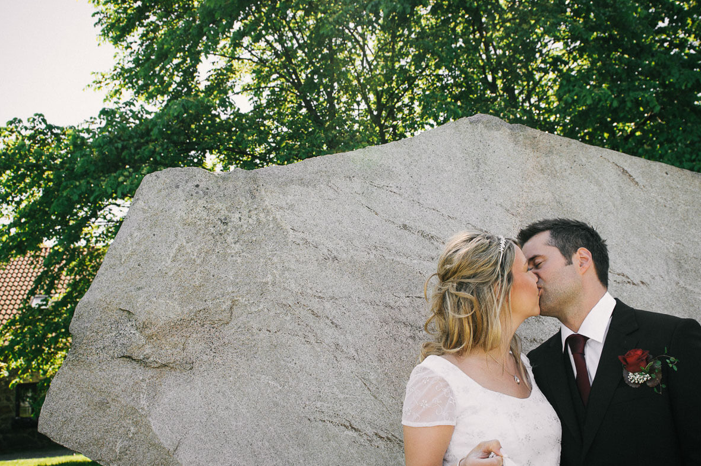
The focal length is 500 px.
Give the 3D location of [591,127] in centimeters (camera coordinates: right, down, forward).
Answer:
(341, -149, 710)

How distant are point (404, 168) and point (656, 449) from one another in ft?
7.19

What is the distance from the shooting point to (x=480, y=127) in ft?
11.9

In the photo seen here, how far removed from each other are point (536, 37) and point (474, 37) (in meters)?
1.60

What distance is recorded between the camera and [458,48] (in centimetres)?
859

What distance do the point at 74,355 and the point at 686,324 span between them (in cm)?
303

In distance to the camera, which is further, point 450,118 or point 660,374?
point 450,118

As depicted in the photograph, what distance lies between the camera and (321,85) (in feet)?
32.1

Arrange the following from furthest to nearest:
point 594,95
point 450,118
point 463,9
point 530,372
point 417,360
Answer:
point 463,9 > point 450,118 > point 594,95 > point 417,360 > point 530,372

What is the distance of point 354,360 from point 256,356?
1.88 feet

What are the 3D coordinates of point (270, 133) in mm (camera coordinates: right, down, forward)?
(-1445, -1794, 9362)

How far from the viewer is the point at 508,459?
1776 mm

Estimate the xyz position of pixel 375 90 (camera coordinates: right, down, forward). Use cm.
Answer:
(51, -289, 1042)

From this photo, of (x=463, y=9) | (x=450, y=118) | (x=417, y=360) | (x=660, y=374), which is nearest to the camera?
(x=660, y=374)

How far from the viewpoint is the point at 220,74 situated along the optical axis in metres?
9.99

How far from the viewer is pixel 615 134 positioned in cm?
757

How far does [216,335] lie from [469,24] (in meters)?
7.93

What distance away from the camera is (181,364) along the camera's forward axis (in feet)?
9.32

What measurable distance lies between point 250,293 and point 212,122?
20.8ft

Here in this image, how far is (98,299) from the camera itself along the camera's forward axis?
2850 mm

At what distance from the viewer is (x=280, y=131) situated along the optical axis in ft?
31.7

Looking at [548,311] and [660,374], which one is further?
[548,311]

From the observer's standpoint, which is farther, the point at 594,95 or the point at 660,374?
the point at 594,95
